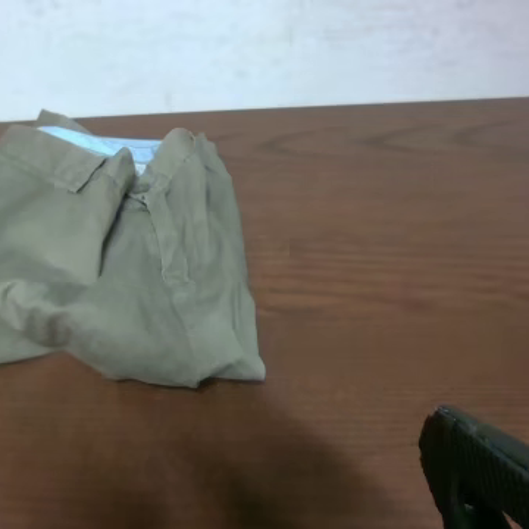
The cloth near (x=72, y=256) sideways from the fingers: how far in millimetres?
left by 86 millimetres
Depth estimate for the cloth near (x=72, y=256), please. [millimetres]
328 millimetres
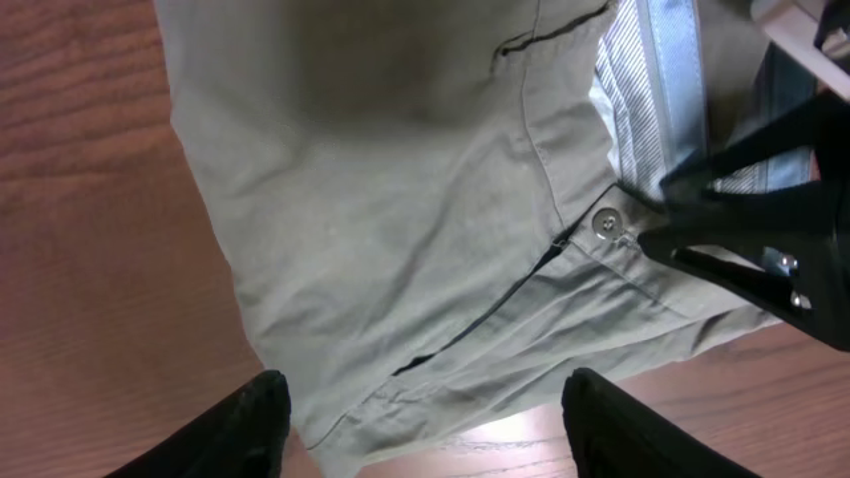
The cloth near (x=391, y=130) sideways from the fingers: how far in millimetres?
left by 15 millimetres
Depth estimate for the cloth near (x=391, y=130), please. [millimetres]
183 millimetres
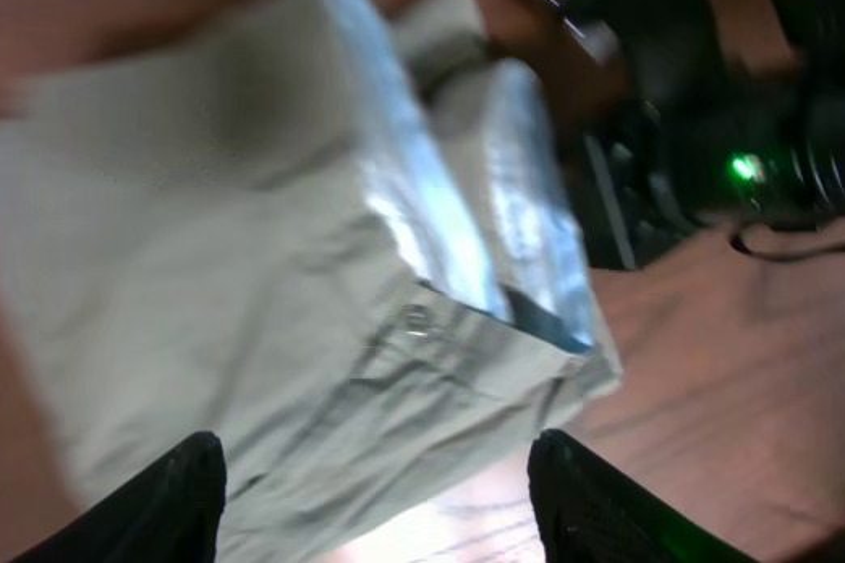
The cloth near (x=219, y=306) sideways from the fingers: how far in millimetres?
left by 76 millimetres
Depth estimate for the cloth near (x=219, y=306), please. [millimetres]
251 millimetres
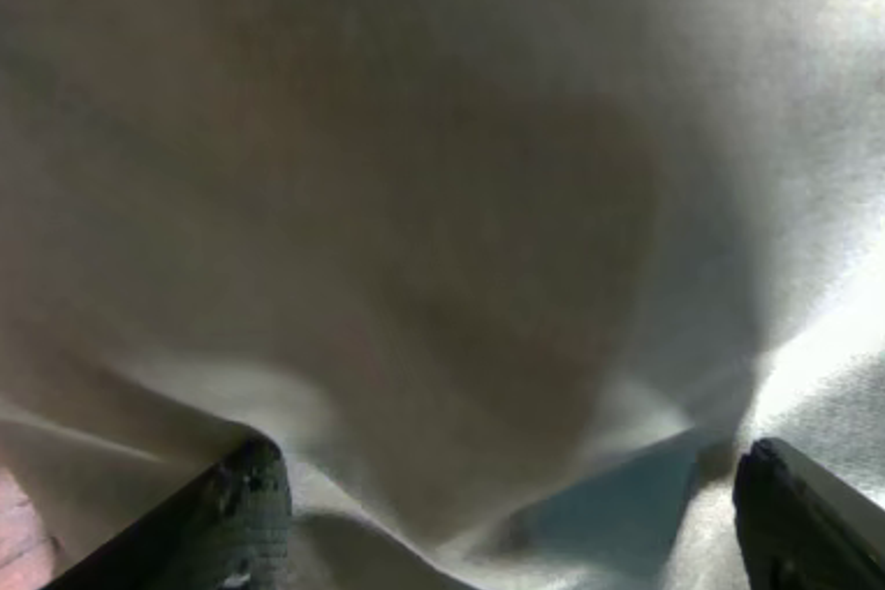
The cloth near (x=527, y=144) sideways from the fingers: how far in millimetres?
right by 2 millimetres
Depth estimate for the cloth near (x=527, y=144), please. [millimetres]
84 millimetres
